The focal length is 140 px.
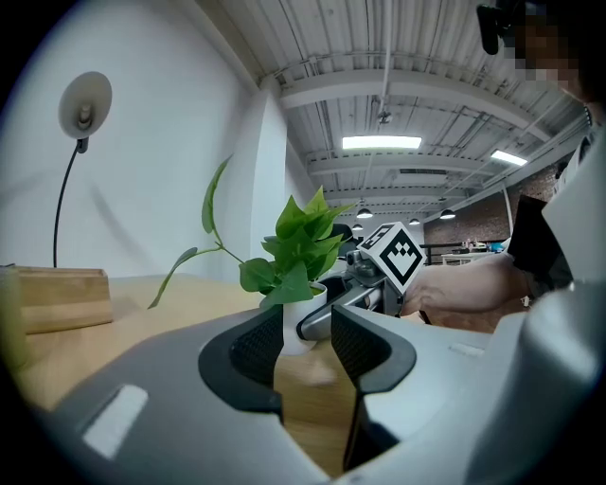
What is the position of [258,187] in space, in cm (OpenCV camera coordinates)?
(-34.3, -38.5, 100.2)

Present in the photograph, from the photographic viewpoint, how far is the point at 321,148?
2647 mm

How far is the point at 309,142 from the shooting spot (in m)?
2.48

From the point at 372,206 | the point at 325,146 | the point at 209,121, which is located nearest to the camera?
the point at 209,121

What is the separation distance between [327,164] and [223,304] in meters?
3.37

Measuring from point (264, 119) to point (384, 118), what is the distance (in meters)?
1.39

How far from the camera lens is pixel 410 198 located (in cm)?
414.0

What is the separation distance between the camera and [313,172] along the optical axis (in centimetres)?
309.9

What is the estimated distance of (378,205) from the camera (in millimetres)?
4533

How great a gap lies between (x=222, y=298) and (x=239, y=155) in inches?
43.68

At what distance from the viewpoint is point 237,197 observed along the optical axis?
3.135 feet

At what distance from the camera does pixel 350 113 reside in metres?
1.74

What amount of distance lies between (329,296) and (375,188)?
486.4 centimetres

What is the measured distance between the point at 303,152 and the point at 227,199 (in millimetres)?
2338

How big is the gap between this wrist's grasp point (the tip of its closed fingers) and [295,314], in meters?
0.05

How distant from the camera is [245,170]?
974 millimetres

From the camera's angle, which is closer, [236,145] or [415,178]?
[236,145]

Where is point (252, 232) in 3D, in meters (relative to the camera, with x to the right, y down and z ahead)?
(-0.352, -0.041, 0.919)

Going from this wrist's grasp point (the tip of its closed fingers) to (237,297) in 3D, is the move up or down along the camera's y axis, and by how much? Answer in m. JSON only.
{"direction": "down", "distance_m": 0.122}

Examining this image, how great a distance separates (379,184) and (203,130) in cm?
453.3

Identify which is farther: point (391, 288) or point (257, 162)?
point (257, 162)

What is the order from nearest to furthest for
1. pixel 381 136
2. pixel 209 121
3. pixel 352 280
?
pixel 352 280
pixel 209 121
pixel 381 136

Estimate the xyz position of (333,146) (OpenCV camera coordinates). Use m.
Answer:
(0.578, -1.868, 2.566)

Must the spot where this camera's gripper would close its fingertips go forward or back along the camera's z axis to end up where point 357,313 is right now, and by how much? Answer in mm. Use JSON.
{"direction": "back", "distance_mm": 32}

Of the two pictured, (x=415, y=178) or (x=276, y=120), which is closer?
(x=276, y=120)

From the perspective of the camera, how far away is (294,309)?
142mm

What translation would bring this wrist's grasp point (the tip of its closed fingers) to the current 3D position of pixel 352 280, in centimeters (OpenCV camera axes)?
(5.8, 0.5, 7.9)
